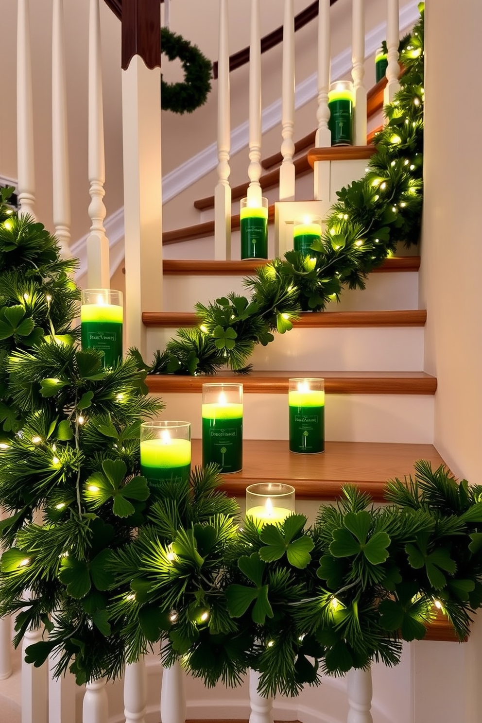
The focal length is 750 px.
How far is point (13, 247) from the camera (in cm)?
187.2
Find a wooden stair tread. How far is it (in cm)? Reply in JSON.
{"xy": [283, 382], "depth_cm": 199.5}
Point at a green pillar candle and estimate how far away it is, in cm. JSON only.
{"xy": [102, 326], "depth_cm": 180.2}
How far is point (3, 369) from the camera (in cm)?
171.7
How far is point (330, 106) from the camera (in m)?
2.712
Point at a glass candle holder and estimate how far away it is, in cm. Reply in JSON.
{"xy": [222, 426], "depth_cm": 169.9}
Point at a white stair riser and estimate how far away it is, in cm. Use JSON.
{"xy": [338, 416], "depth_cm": 201.9}
